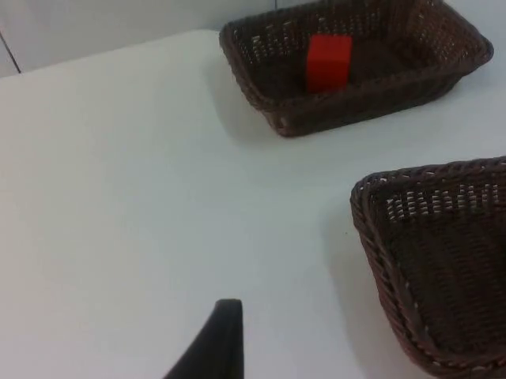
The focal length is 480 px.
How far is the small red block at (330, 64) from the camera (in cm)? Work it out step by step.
True size ≈ 4.8 cm
Opposite edges: (307, 63), (348, 65)
Size in the image = √((348 - 307)² + (65 - 63)²) = 41 px
Distance = focal length × true size / size in the image = 480 × 4.8 / 41 = 56.2 cm
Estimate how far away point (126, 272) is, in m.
0.470
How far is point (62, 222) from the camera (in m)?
0.517
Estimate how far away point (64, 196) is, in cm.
54.1
